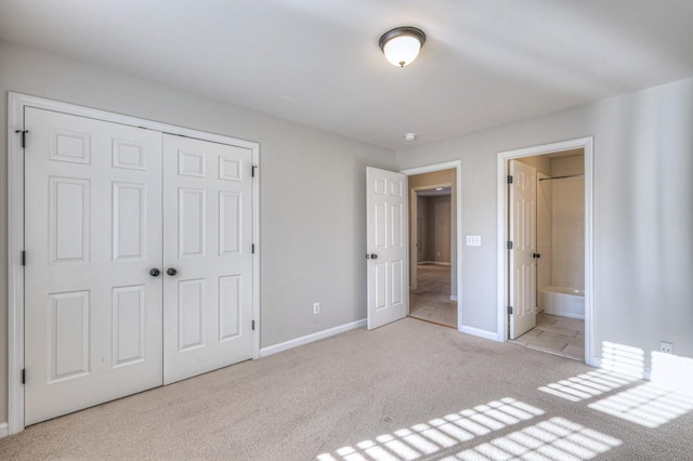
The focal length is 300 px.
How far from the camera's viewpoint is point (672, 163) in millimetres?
2459

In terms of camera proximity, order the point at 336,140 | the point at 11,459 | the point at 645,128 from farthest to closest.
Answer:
the point at 336,140, the point at 645,128, the point at 11,459

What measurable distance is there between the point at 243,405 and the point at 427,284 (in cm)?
558

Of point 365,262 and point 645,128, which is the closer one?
point 645,128

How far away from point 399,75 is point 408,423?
247cm

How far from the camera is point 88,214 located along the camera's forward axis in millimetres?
2162

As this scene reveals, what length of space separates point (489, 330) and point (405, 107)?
8.80 ft

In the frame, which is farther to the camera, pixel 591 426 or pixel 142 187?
pixel 142 187

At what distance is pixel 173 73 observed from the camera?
229cm

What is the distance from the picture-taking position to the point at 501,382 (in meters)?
2.51

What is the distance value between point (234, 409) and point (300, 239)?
1.71 meters

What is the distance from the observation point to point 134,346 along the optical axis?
2.35 m

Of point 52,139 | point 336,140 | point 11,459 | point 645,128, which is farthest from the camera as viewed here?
point 336,140

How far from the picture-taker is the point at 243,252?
9.61 feet

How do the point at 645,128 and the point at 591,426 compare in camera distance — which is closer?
the point at 591,426

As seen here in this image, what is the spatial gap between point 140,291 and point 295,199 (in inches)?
64.4

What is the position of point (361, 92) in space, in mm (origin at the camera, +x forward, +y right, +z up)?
(2615, 126, 1193)

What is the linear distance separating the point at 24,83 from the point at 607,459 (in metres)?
4.17

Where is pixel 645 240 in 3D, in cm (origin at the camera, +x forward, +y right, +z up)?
(256, 254, -9)

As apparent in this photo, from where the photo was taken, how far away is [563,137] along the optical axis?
3000 mm

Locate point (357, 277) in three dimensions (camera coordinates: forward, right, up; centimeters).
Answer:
(399, 15, -62)

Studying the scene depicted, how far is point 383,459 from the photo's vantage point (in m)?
1.67

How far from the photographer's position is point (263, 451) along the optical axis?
5.67 ft
